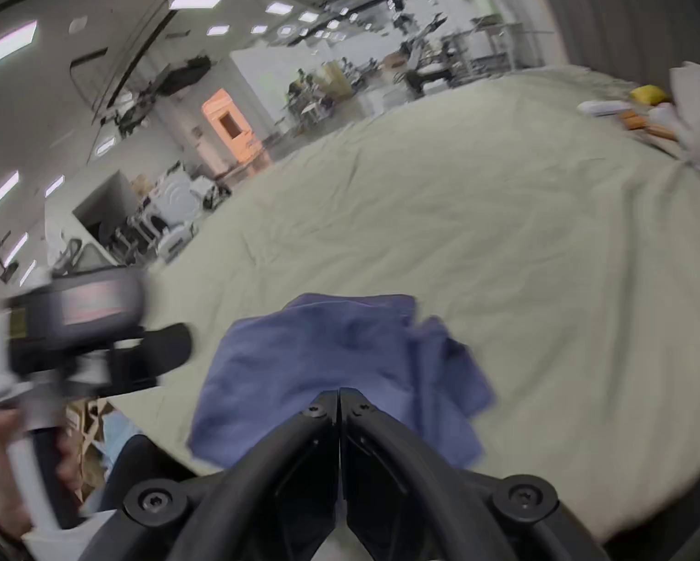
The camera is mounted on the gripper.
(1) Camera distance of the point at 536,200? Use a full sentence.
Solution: The distance between the lens and the point at 536,200 is 10 in.
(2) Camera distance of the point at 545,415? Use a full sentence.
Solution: The distance between the lens and the point at 545,415 is 5 in.
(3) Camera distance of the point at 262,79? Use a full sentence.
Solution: The distance between the lens and the point at 262,79 is 209 in.
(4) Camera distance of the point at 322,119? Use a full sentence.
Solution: The distance between the lens and the point at 322,119 is 202 in.
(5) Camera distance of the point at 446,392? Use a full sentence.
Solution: The distance between the lens and the point at 446,392 is 6 in.
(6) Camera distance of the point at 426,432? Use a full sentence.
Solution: The distance between the lens and the point at 426,432 is 5 in.
